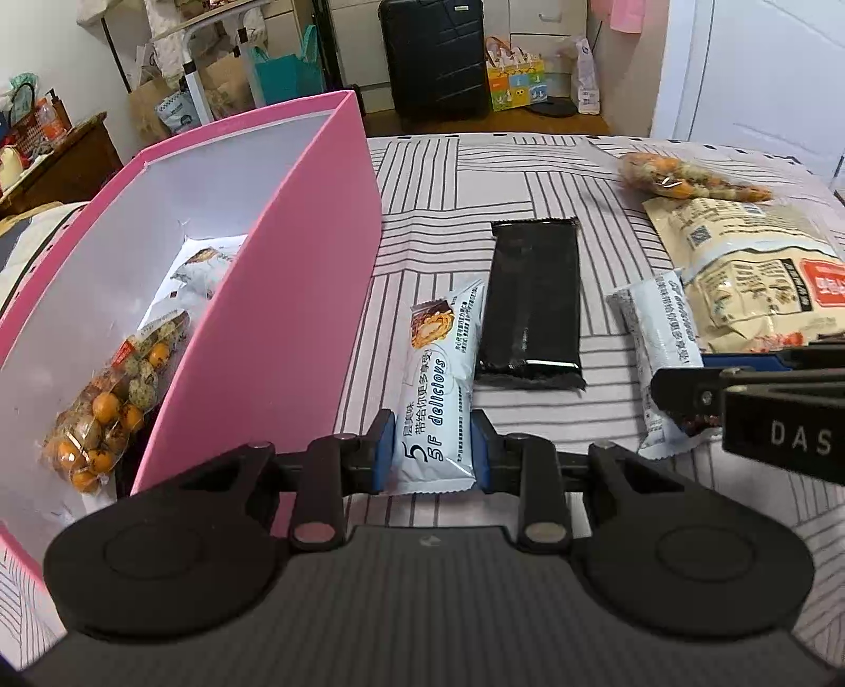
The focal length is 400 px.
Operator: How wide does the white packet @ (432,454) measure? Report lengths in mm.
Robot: 28 mm.
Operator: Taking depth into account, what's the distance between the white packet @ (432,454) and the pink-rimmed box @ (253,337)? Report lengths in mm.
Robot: 74 mm.
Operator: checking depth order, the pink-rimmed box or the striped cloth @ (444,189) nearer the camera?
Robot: The pink-rimmed box.
